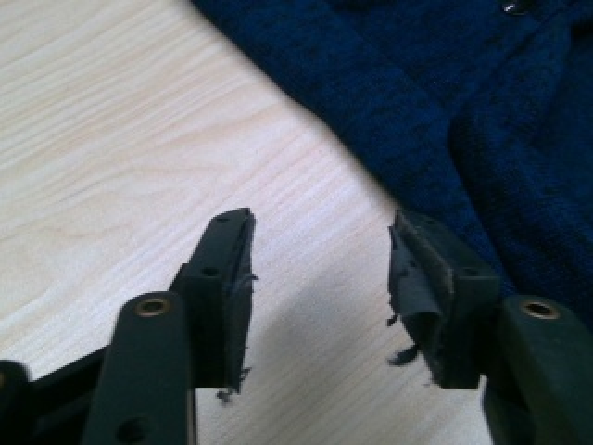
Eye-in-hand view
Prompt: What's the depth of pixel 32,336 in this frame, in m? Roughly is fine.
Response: Close to 0.13m.

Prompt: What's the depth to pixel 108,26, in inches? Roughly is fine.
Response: Pixel 108,26 sits about 8in away.

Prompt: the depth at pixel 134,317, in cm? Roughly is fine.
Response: Estimated at 7cm.

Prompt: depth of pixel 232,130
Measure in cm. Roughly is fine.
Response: I'd estimate 16cm.

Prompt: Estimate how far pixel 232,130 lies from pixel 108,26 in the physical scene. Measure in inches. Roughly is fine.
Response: Straight line: 4in.

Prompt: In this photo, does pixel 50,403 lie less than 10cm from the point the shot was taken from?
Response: yes

